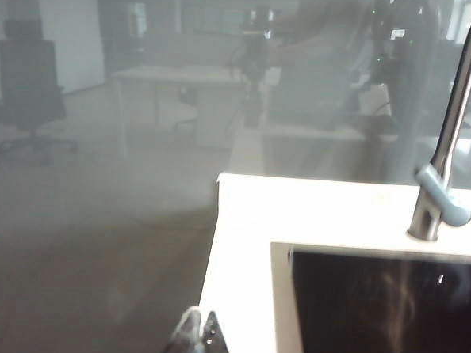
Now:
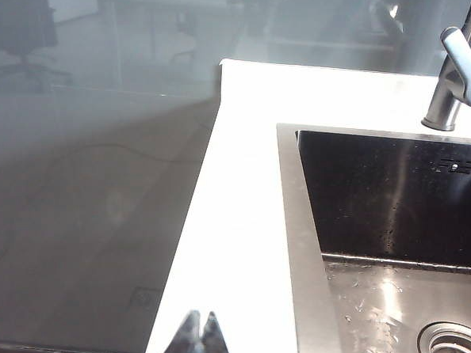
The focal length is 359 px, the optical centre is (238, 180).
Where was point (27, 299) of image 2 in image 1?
out of view
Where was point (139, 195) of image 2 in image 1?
[142, 294]
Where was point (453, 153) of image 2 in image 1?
[437, 270]
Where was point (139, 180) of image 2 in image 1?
[143, 279]
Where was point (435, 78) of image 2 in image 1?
[417, 189]
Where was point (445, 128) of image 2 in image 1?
[428, 240]
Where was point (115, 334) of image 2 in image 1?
out of view
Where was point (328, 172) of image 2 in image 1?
[321, 288]
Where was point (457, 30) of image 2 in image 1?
[427, 165]
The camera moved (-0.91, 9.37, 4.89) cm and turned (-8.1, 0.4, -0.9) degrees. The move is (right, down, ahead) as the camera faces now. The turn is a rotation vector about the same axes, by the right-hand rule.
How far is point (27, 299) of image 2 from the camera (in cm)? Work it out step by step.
Match in image 1: out of view, so can't triangulate
Depth by eye ~ 85.7 cm
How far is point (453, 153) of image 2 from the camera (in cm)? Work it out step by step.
Match in image 1: (437, 270)
Lens distortion: small
With the camera's turn undone = (437, 270) rotated by (8.1, -0.4, 0.9) degrees = (428, 220)
Parallax in y = 220 - 153 = 67 px
Pixels from centre = 220 - 180 = 40 px
Depth = (focal length * move down - pixels from centre * move ahead) / parallax = (359 * 9.37 - 40 * 4.89) / 67 = (3363.83 - 195.6) / 67 = 3168.23 / 67 = 47.3 cm
